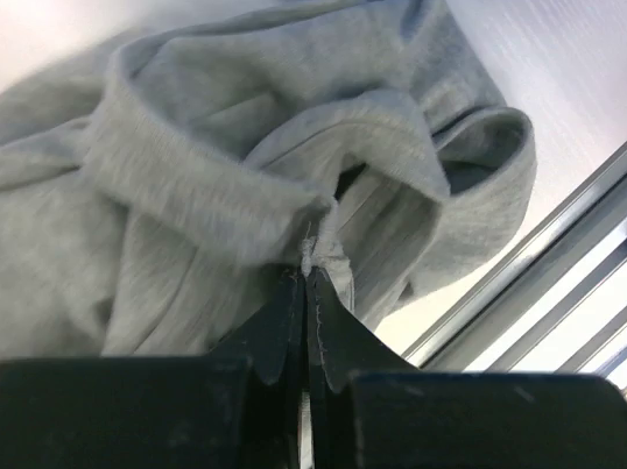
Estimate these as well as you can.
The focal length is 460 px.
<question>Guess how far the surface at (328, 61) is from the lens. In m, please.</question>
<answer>The surface at (328, 61) sits about 0.139 metres away.</answer>
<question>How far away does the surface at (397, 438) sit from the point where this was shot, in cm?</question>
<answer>3.1 centimetres, roughly.</answer>
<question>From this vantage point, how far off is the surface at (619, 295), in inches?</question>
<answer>9.3 inches or so.</answer>
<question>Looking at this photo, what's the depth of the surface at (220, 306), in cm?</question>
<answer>Around 16.0 centimetres.</answer>
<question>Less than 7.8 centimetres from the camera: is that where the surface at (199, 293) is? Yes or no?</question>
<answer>no</answer>
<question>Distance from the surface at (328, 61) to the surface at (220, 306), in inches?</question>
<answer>approx 3.5 inches</answer>
